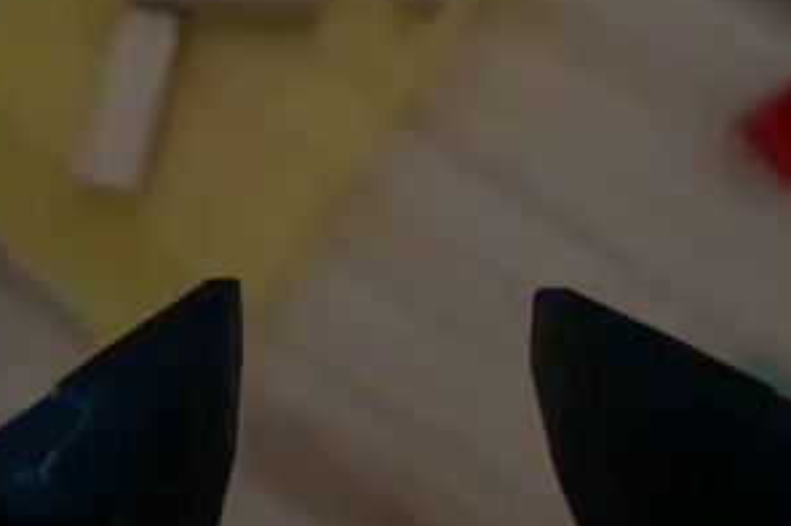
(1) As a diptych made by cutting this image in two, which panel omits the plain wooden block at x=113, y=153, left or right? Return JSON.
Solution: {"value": "right"}
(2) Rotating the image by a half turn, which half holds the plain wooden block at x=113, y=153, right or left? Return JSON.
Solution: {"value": "right"}
